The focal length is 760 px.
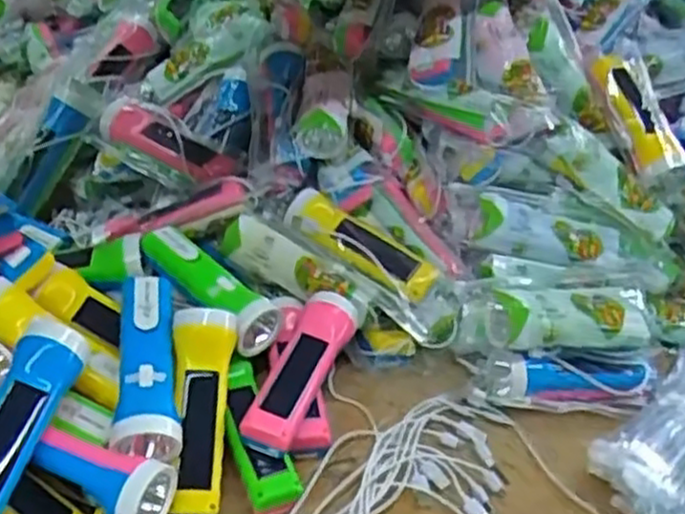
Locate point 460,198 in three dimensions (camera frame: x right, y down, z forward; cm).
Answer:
(12.3, -6.2, 80.1)

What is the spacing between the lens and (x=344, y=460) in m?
0.665

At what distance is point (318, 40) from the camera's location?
0.903 m

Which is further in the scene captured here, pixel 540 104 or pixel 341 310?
pixel 540 104

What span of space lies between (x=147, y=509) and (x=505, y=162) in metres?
0.508

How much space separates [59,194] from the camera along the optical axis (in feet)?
3.003

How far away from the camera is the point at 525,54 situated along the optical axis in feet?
2.790

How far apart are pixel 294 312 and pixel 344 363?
7.0 centimetres

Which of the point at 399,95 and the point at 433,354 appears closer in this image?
the point at 433,354

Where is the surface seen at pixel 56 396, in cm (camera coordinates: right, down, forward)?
(-21.0, 10.3, 55.1)

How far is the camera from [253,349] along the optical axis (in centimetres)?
68.4

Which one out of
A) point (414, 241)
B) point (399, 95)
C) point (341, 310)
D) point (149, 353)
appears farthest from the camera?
point (399, 95)

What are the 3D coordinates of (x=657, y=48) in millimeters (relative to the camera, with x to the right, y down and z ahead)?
(388, -257, 947)

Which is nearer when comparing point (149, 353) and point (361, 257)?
point (149, 353)

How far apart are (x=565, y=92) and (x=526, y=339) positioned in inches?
12.55

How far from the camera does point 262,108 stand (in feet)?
2.846

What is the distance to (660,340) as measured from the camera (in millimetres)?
821

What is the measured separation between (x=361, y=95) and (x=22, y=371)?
19.36 inches

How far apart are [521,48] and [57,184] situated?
1.861ft

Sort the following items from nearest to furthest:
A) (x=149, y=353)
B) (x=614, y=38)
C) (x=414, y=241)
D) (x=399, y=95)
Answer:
1. (x=149, y=353)
2. (x=414, y=241)
3. (x=399, y=95)
4. (x=614, y=38)

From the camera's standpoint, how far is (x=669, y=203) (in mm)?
859

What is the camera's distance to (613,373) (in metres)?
0.750

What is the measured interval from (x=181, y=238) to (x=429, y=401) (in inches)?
11.30
